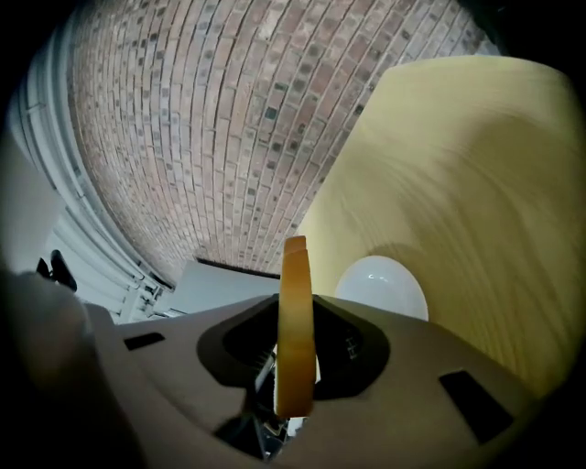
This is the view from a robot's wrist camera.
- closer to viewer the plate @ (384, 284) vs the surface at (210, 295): the plate @ (384, 284)
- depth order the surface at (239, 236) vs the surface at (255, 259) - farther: the surface at (255, 259)
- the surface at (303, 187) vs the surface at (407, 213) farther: the surface at (303, 187)
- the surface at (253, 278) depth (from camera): 1401 mm
